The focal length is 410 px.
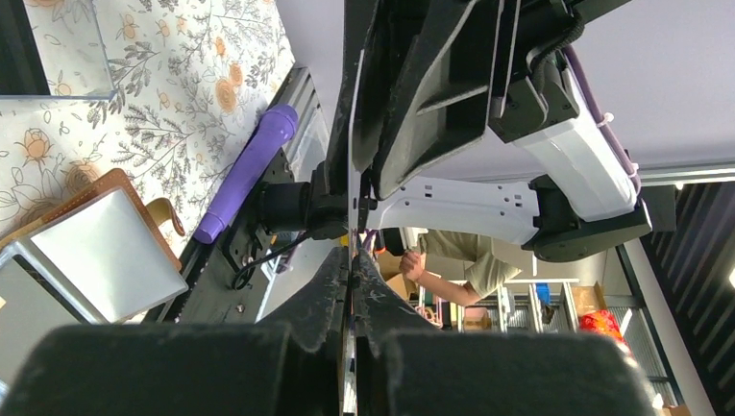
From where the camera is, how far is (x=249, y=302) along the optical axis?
0.486m

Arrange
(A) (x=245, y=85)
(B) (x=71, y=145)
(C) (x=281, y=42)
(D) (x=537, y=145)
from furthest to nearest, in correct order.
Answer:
1. (C) (x=281, y=42)
2. (A) (x=245, y=85)
3. (D) (x=537, y=145)
4. (B) (x=71, y=145)

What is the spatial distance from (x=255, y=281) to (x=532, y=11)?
0.403 metres

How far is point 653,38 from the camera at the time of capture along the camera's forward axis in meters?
0.626

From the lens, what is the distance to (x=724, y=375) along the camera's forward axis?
10.576 ft

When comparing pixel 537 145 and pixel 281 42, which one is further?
pixel 281 42

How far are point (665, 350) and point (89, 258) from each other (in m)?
4.485

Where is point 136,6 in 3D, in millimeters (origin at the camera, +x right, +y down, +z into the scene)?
(-200, -175, 348)

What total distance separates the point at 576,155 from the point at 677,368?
4245 millimetres

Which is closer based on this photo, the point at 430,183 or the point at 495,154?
the point at 430,183

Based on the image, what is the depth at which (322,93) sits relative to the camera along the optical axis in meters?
0.767

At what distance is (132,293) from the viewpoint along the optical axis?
0.299 metres

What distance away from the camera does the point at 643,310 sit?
12.667 feet

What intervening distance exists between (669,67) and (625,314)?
4.072m

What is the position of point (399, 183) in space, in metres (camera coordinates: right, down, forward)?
(0.012, -0.009, 0.155)

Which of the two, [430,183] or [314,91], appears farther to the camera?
[314,91]

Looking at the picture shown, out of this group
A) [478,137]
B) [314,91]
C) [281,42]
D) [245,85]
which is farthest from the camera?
[314,91]

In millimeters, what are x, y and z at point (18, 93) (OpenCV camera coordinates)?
(-201, -66, 229)

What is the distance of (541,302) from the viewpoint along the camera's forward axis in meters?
4.345

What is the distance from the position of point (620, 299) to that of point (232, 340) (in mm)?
4834

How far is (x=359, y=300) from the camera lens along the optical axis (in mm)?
95

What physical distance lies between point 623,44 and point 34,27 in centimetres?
72.8

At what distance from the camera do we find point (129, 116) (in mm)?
334
